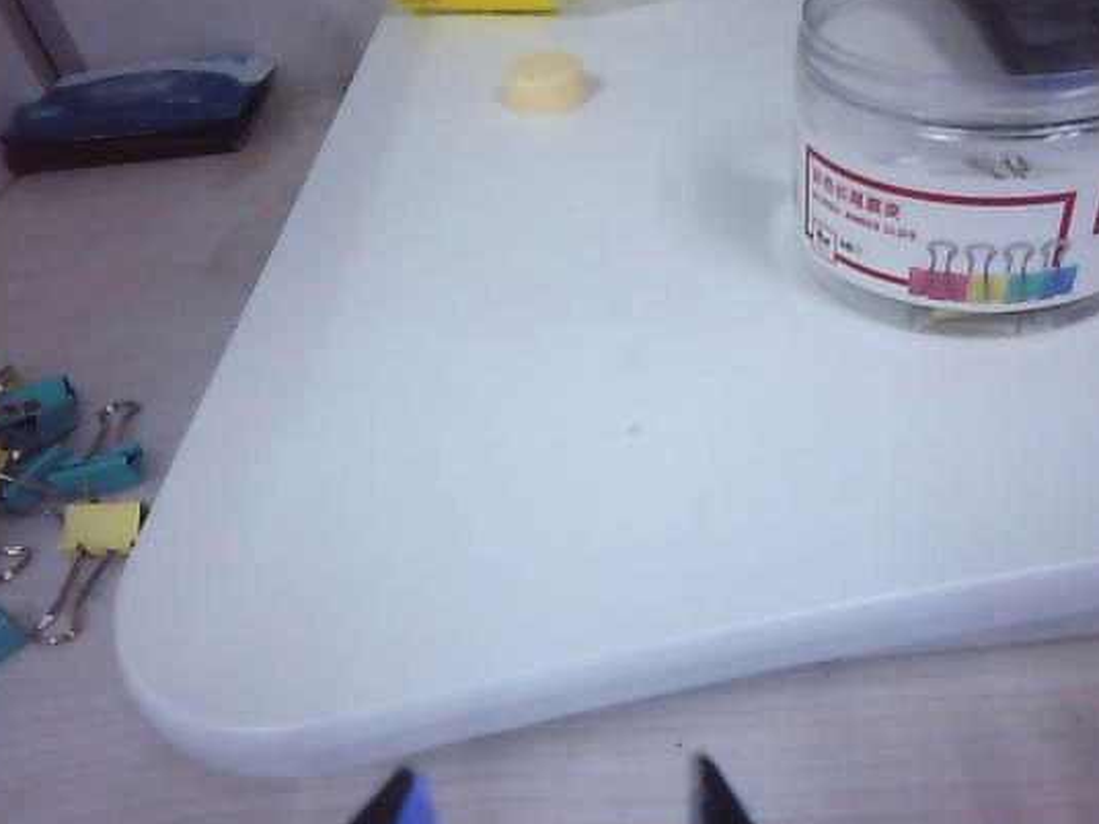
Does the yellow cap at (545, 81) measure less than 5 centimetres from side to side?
Yes
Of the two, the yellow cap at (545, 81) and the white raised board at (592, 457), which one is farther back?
The yellow cap
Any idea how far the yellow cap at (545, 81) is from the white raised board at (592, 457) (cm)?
Roughly 20.5 centimetres
